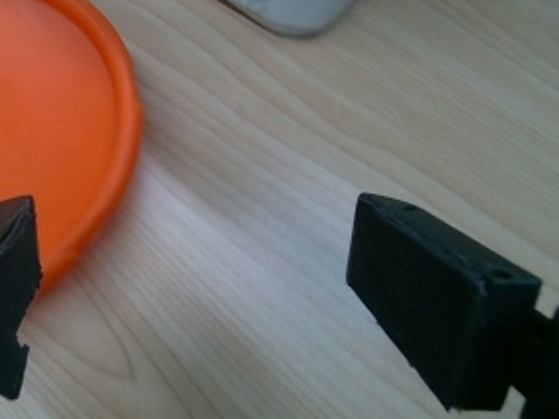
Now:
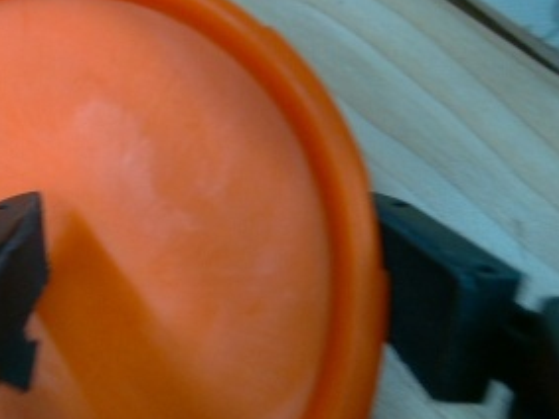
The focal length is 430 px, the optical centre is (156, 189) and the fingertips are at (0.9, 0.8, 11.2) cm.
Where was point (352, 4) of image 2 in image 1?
out of view
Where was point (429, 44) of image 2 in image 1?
[194, 16]
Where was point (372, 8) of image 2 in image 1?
out of view
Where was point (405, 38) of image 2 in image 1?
[181, 14]
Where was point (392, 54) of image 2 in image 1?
[173, 23]
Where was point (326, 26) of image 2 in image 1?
[135, 10]
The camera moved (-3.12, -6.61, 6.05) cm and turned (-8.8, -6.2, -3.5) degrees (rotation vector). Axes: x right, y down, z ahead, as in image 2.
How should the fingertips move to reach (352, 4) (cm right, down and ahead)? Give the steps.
Match in image 1: out of view, so can't triangulate
Depth ≈ 12.3 cm
Right of the camera = (x - centre x) × depth / focal length = (352 - 156) × 12.3 / 430 = 5.6 cm
Down from the camera = (y - centre y) × depth / focal length = (4 - 189) × 12.3 / 430 = -5.3 cm
From the fingertips = (right, down, depth) - fingertips = (5.6, -5.3, 12.3) - (0.9, 0.8, 11.2) = (4.7, -6.1, 1.1) cm
Between the fingers? no
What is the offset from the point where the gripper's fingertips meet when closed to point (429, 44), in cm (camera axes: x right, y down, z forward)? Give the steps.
Match in image 1: (194, 16)
Lens distortion: small
Without the rotation = (194, 16) rotated by (8.8, 6.2, 3.5) degrees = (260, -66)
Shift in x = 260 - 429 = -169 px
Pixels from centre = 260 - 156 = 104 px
Depth = (focal length × move right - pixels from centre × move ahead) / shift = (430 × (-3.12) - 104 × 6.05) / (-169) = (-1341.6 - 629.2) / (-169) = -1970.8 / (-169) = 11.7 cm
Right of the camera = (x - centre x) × depth / focal length = (429 - 156) × 11.7 / 430 = 7.4 cm
Down from the camera = (y - centre y) × depth / focal length = (44 - 189) × 11.7 / 430 = -3.9 cm
From the fingertips = (right, down, depth) - fingertips = (7.4, -3.9, 11.7) - (0.9, 0.8, 11.2) = (6.5, -4.7, 0.5) cm
Between the fingers? no
